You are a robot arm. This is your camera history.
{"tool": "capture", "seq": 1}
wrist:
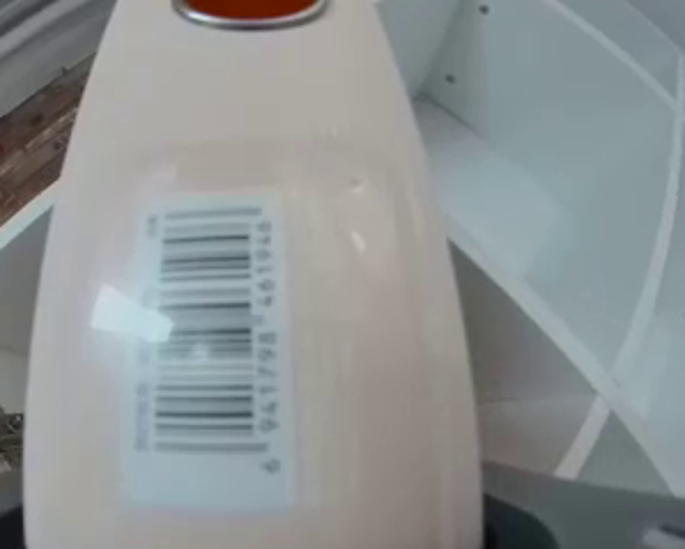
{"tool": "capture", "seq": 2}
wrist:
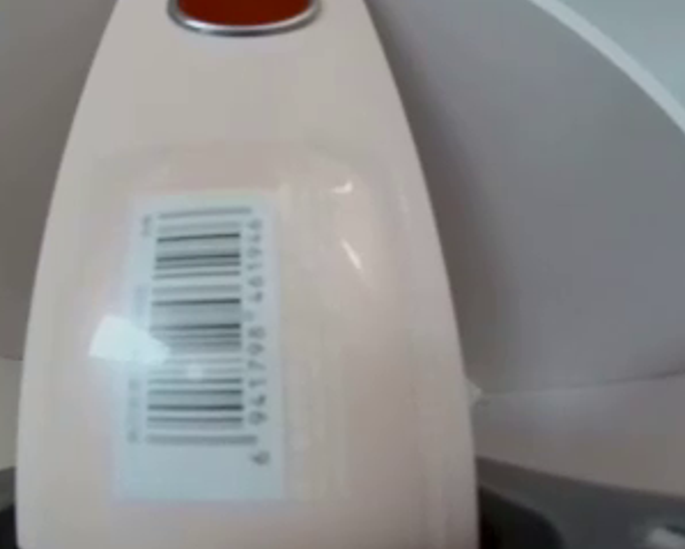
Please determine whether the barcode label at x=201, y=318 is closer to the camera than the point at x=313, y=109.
yep
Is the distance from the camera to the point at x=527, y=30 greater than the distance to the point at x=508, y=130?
nope
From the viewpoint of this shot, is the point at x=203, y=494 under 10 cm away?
yep
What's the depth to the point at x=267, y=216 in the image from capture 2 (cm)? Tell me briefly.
The depth is 7.9 cm.
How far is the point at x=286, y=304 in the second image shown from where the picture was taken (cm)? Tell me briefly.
The point at x=286, y=304 in the second image shown sits about 7.2 cm away.
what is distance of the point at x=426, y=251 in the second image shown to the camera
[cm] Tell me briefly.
Close to 8.6 cm.
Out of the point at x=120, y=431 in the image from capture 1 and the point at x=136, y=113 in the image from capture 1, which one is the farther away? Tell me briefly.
The point at x=136, y=113 in the image from capture 1 is further.
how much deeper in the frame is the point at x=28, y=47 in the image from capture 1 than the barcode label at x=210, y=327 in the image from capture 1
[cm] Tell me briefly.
Around 37.3 cm deeper.
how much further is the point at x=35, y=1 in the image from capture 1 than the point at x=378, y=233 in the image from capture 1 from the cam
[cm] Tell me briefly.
My estimate is 31.3 cm.
